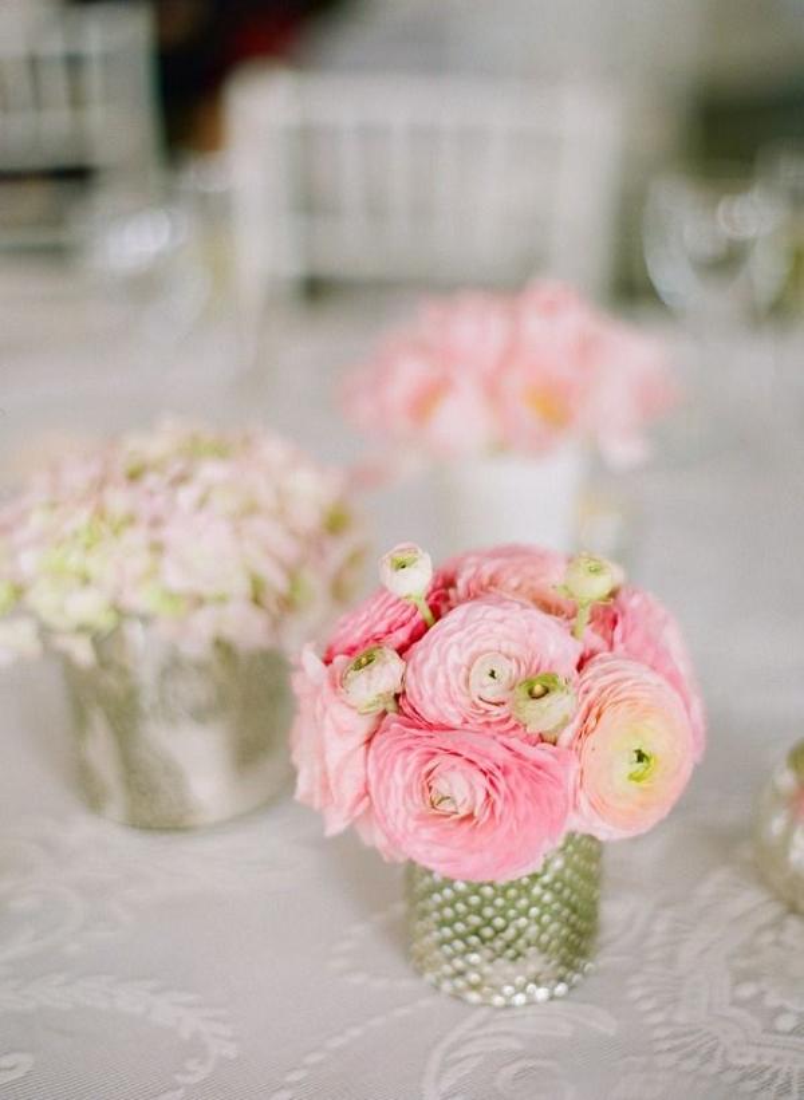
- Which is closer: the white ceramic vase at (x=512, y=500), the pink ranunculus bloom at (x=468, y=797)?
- The pink ranunculus bloom
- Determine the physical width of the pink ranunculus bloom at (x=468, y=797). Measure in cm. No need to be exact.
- 7 centimeters
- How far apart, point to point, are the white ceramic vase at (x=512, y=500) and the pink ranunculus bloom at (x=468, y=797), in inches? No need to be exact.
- 12 inches
